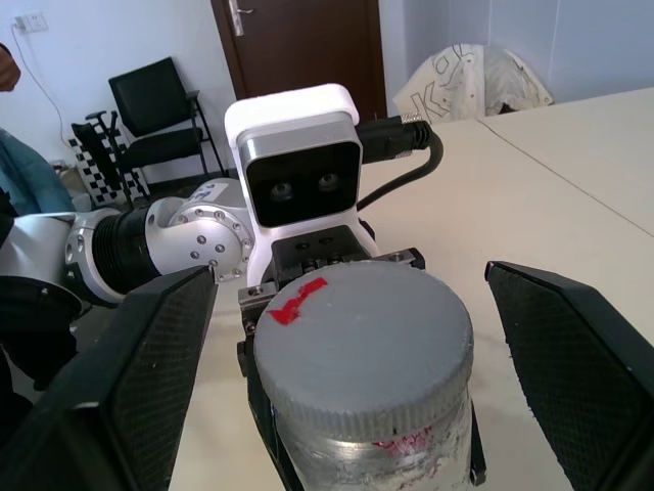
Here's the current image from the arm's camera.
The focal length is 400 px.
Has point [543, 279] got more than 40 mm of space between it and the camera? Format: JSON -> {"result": true}
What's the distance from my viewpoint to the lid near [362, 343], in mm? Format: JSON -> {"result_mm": 83}
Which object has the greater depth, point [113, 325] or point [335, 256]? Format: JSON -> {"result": "point [335, 256]"}
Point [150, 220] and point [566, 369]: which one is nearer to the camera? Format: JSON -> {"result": "point [566, 369]"}
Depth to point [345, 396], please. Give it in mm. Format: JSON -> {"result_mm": 74}
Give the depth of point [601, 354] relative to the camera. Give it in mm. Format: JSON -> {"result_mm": 63}
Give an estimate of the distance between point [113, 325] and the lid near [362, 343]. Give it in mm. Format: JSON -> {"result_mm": 46}
